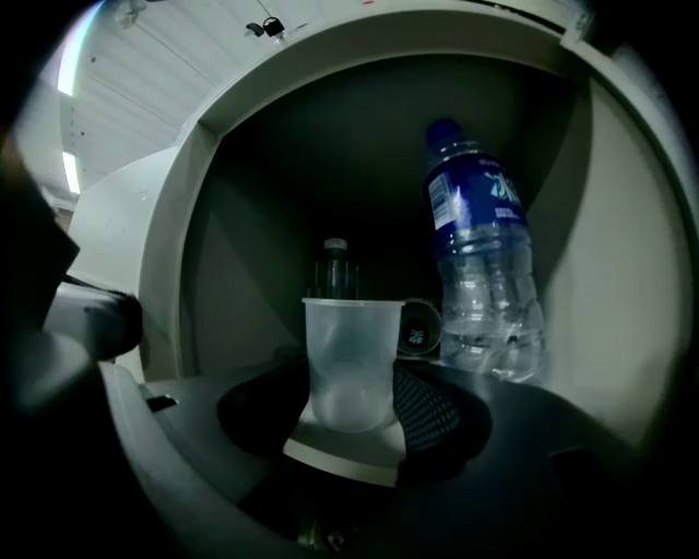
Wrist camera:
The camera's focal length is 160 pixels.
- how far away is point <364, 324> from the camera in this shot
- Estimated at 0.079 m.
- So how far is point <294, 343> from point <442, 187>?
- About 0.249 m.
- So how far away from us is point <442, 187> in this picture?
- The depth is 0.084 m.
